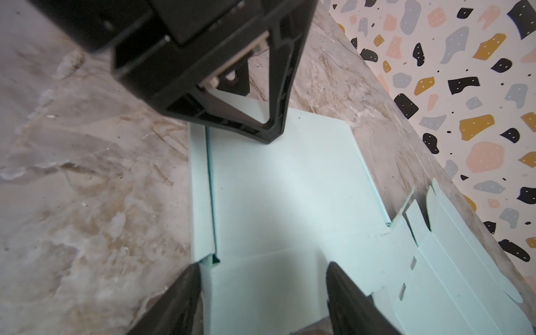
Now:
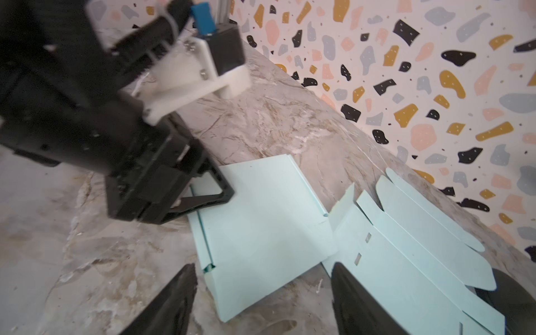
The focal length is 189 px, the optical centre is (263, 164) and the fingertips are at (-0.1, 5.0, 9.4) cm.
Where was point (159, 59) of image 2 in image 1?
out of view
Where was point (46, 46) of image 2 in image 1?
out of view
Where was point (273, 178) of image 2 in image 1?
[328, 142]
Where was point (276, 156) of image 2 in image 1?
[331, 117]
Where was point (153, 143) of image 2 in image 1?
out of view
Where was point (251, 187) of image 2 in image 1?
[302, 142]
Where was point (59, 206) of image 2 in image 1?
[28, 65]
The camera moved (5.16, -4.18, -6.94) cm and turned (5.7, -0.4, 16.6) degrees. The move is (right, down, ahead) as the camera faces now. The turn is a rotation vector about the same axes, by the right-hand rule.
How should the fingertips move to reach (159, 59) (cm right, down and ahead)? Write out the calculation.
Match in image 1: out of view, so can't triangulate
Estimated depth ≈ 13.4 cm
Right of the camera ≈ -7.4 cm
Down from the camera ≈ -7.0 cm
From the fingertips = (right, down, depth) - fingertips = (-7.4, -7.0, 13.4) - (-0.1, 5.0, 9.4) = (-7.3, -12.0, 4.0) cm
Would the fingertips close on that exact spot? no
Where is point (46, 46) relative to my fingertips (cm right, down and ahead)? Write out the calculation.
Match in image 1: out of view, so can't triangulate
Estimated depth ≈ 8.3 cm
Right of the camera ≈ -9.5 cm
Down from the camera ≈ -4.9 cm
From the fingertips = (right, down, depth) - fingertips = (-9.5, -4.9, 8.3) - (-0.1, 5.0, 9.4) = (-9.4, -9.9, -1.1) cm
Would the fingertips close on that exact spot? no
